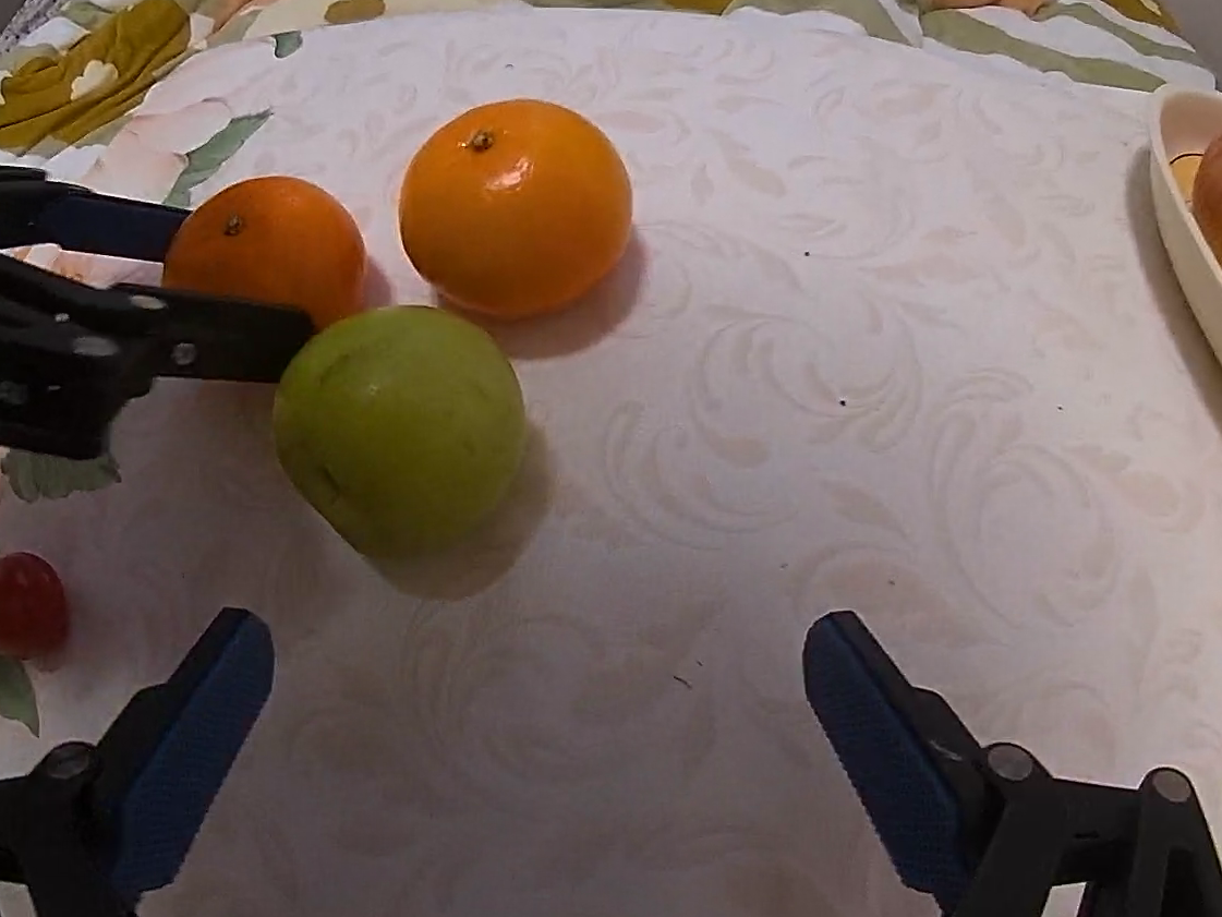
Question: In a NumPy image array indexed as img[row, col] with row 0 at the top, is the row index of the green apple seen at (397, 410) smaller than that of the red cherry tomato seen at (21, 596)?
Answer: yes

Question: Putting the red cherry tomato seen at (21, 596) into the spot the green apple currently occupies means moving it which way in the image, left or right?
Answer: right

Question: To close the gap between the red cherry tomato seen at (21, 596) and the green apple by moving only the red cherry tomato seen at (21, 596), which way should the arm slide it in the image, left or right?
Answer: right

